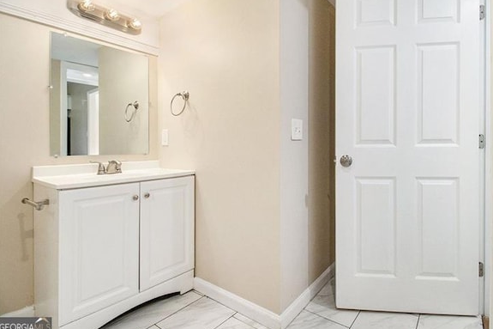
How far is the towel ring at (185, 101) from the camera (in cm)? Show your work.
Edges: (183, 91), (174, 116)
Physical span ~ 20.5 cm
Span in the image = sqrt((183 - 174)**2 + (116 - 91)**2) = 27 px
Focal length ~ 290 px
Distance from the camera = focal length * physical span / span in the image = 290 * 20.5 / 27 = 220.2 cm
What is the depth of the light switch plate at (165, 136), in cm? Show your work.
Edges: (165, 129), (165, 146)
Physical span ~ 13.8 cm
Span in the image = 146 - 129 = 17 px
Distance from the camera = focal length * physical span / span in the image = 290 * 13.8 / 17 = 235.4 cm
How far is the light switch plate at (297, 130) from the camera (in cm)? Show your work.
Edges: (297, 118), (297, 140)
Physical span ~ 13.7 cm
Span in the image = 140 - 118 = 22 px
Distance from the camera = focal length * physical span / span in the image = 290 * 13.7 / 22 = 180.6 cm
